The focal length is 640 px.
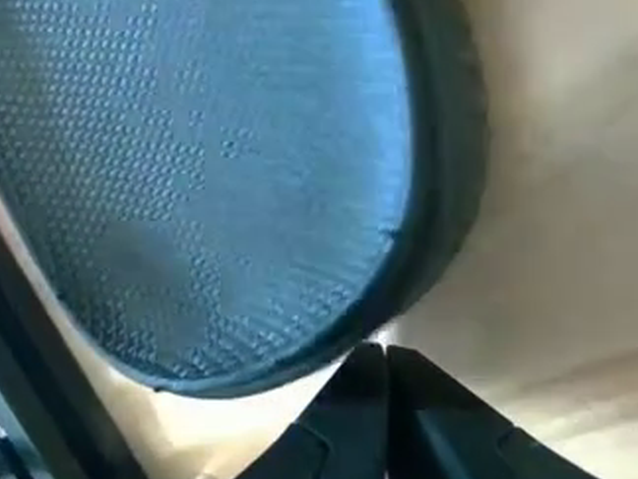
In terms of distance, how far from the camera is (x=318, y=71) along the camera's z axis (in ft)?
0.324

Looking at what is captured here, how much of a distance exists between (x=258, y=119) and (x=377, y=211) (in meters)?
0.025

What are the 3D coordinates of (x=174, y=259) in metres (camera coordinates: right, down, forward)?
(-0.027, 0.004, 0.119)

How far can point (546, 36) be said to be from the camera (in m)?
0.094

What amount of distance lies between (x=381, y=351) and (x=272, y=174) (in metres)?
0.034

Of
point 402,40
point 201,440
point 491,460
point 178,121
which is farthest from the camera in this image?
point 201,440

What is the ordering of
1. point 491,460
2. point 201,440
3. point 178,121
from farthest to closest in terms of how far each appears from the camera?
1. point 201,440
2. point 178,121
3. point 491,460

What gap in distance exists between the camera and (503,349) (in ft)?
0.369

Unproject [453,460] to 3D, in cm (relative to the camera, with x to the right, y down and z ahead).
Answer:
(1.4, 2.3, 6.5)

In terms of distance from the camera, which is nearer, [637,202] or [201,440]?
[637,202]

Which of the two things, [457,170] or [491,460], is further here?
[457,170]

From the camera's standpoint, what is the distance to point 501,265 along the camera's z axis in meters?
0.108

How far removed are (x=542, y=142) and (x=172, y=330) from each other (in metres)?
0.073

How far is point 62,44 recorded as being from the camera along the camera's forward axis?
0.116m

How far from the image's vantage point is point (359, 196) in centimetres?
10.1

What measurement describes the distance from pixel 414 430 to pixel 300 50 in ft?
0.191

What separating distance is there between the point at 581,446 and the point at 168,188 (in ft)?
0.287

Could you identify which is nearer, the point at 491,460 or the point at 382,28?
the point at 491,460

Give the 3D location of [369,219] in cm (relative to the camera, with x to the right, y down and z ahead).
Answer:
(0.8, -0.3, 10.1)

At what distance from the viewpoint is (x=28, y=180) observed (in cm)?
12.5

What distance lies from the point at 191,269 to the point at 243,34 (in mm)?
43

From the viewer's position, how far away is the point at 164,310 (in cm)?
12.1

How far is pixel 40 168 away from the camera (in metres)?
0.124
